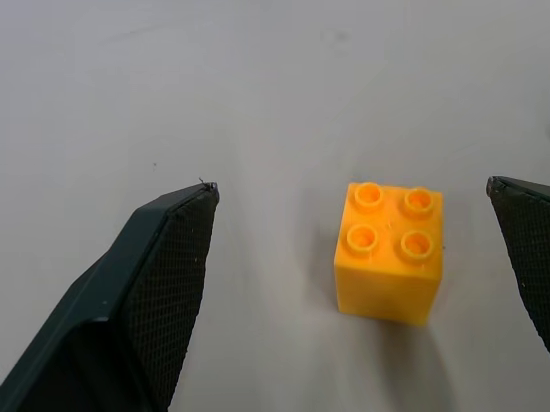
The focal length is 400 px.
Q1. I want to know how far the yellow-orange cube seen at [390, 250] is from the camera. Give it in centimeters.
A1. I'd estimate 12 centimeters.

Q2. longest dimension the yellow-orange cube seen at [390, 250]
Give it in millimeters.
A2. It measures roughly 46 millimeters.

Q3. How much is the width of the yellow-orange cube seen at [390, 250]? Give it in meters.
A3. Roughly 0.03 meters.

